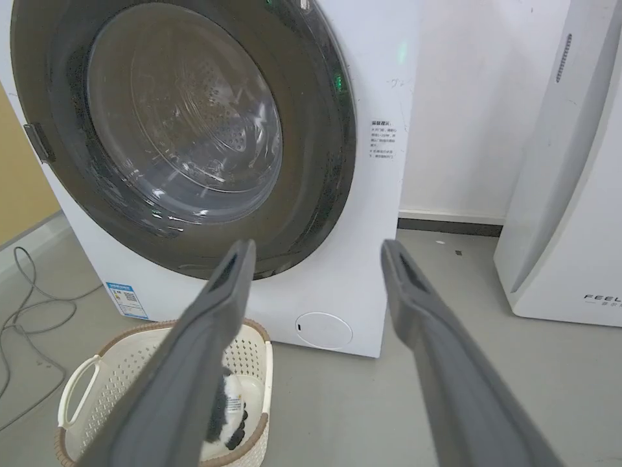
The depth of the spot at <225, 61> is 42 cm.
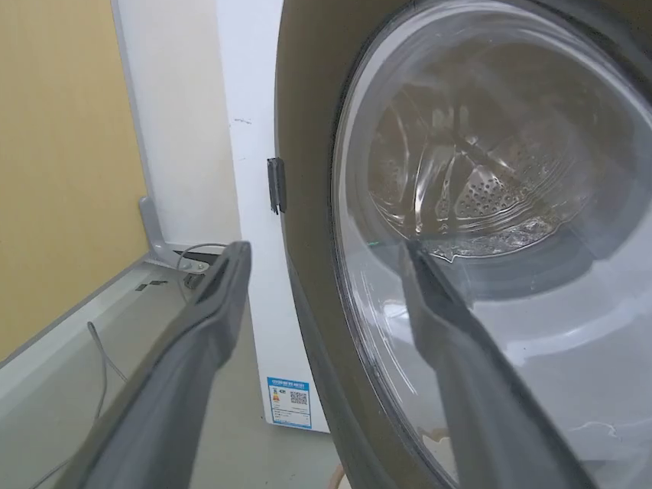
The depth of the spot at <190, 231> is 115 cm.
